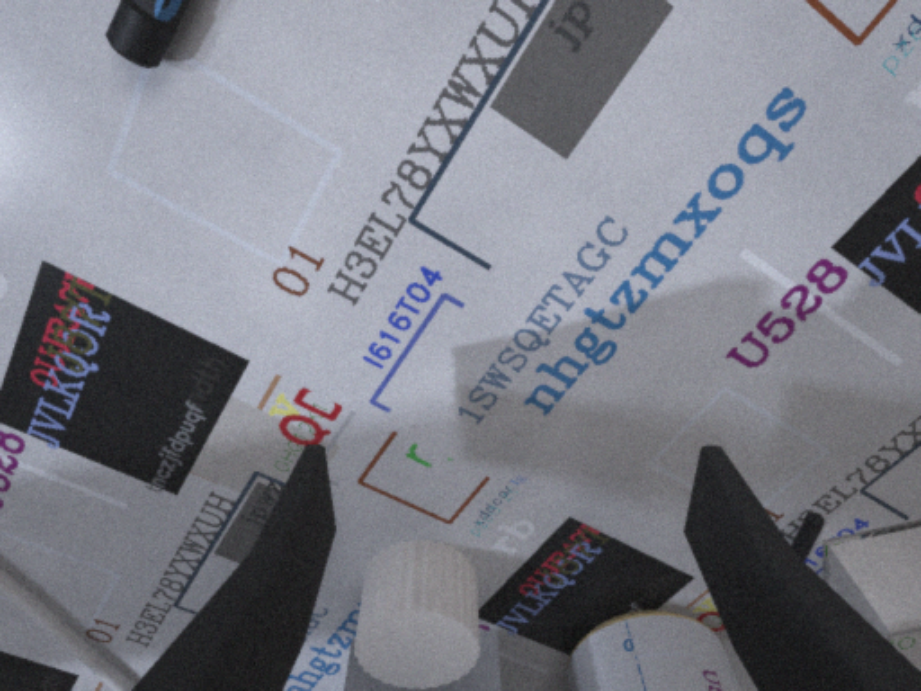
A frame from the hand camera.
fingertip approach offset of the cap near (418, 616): 1.1 centimetres
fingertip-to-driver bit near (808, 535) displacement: 9.2 centimetres right, 4.5 centimetres down, 3.5 centimetres forward
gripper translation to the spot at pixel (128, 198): 8.4 centimetres left, 5.5 centimetres up, 3.0 centimetres forward
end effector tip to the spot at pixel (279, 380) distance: 6.6 centimetres
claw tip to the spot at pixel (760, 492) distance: 9.1 centimetres
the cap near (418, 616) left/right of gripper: Left
